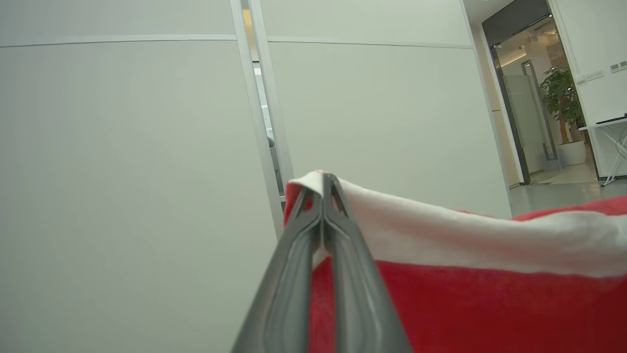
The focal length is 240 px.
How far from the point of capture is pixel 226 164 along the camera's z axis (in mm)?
652

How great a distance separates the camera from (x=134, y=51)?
1.980 feet

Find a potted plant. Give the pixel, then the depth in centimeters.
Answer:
[561,93], 345.2 centimeters

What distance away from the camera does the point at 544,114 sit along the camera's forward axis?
3.635 meters

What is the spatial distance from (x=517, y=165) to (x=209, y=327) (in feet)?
15.066

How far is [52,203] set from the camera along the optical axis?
513 mm

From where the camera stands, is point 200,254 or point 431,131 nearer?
point 200,254

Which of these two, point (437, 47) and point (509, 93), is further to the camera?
point (509, 93)

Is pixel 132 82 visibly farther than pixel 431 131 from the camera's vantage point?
No

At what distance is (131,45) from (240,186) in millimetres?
465

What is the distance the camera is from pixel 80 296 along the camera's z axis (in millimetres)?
512

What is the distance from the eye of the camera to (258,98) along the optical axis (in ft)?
2.283

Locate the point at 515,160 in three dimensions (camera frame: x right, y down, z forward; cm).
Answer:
(313.6, -15.0, 361.0)

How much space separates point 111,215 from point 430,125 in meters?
1.032

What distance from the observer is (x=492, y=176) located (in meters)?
0.993

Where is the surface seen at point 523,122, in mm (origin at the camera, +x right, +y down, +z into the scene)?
(3241, -724, 3562)

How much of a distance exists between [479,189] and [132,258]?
1.195 m

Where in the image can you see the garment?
[465, 293]

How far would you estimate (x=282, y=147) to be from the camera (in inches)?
27.95
